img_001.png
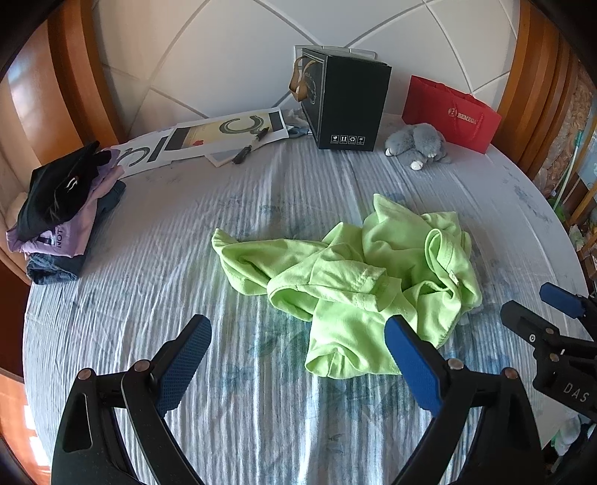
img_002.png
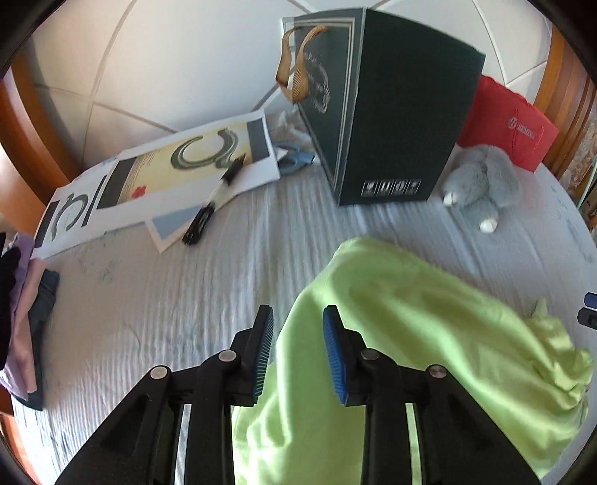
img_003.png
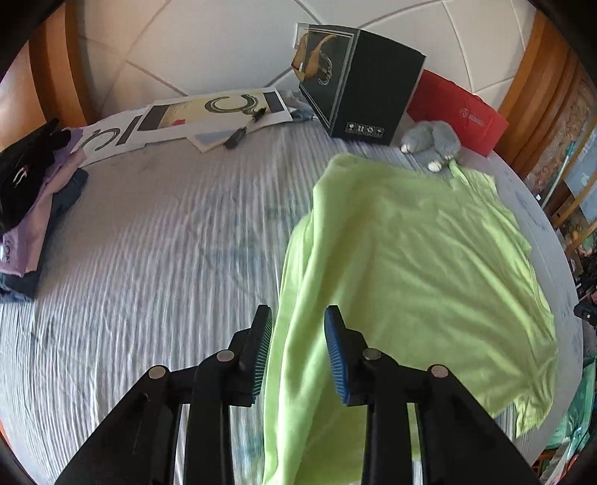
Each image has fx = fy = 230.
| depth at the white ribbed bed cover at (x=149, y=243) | 8.3 inches. |
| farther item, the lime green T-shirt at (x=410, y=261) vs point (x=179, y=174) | Point (x=179, y=174). |
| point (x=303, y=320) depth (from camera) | 7.1 inches. |
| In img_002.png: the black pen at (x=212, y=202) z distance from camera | 9.2 inches. |
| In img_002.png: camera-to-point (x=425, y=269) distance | 7.0 inches. |
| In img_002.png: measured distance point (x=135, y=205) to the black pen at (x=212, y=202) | 5.0 inches. |
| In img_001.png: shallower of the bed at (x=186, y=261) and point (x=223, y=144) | The bed at (x=186, y=261). |
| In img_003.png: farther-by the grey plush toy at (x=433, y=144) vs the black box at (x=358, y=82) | 3.1 inches. |
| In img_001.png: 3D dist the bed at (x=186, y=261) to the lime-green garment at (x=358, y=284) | 8.6 inches. |
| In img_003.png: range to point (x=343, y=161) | 10.6 inches. |
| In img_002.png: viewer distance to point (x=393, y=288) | 6.5 inches. |
